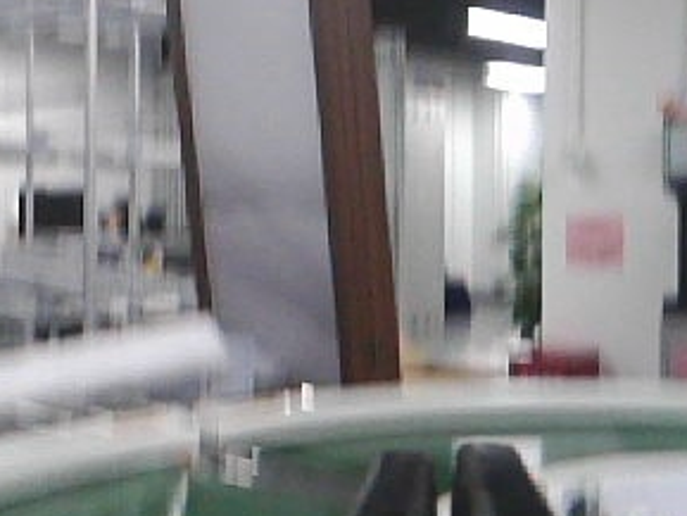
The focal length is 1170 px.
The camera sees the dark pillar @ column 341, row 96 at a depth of 2.04 meters.
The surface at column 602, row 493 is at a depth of 1.12 meters.
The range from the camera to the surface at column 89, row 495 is 1.14 meters.
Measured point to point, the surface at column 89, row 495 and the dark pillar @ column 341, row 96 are 1.06 meters apart.
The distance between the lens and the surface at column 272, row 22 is 2.14 meters.
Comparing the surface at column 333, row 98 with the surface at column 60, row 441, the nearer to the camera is the surface at column 60, row 441.
